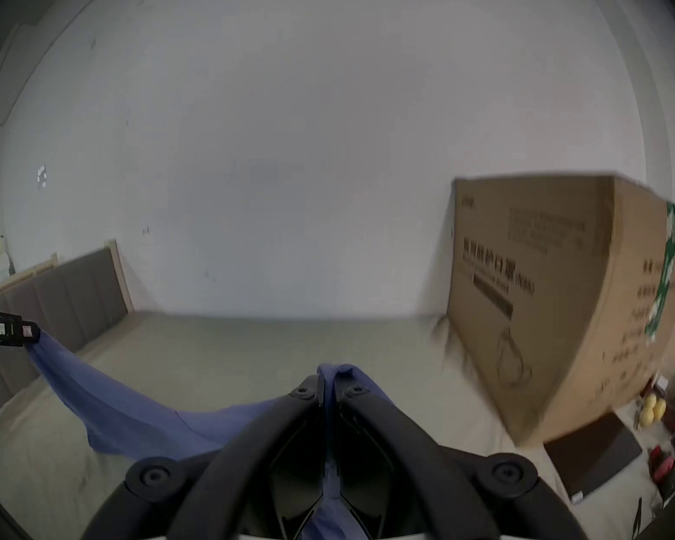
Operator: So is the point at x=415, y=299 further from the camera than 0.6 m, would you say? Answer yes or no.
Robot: Yes.
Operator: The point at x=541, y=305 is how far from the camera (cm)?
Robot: Roughly 33.1 cm.
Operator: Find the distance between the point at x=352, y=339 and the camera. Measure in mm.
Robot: Roughly 752 mm.
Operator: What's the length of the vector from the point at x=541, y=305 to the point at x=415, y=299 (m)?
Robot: Roughly 0.542 m.
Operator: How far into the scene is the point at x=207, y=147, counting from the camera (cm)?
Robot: Roughly 75.3 cm.
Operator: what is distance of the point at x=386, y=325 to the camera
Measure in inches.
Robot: Roughly 32.5 in.
